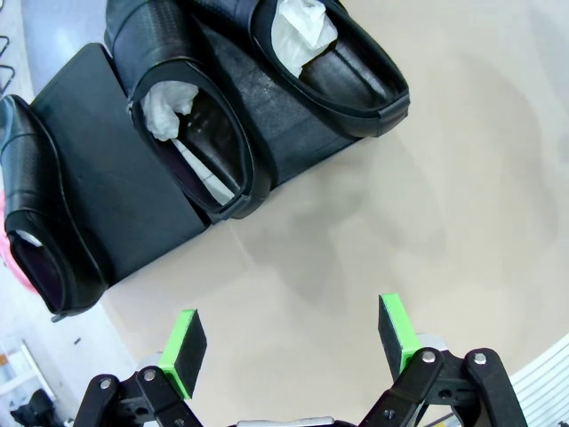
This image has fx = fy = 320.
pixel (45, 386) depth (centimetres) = 162
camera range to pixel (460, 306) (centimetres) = 35
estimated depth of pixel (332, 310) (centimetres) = 37
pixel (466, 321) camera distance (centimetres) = 35
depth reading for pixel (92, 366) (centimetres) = 153
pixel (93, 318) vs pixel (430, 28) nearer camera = pixel (430, 28)
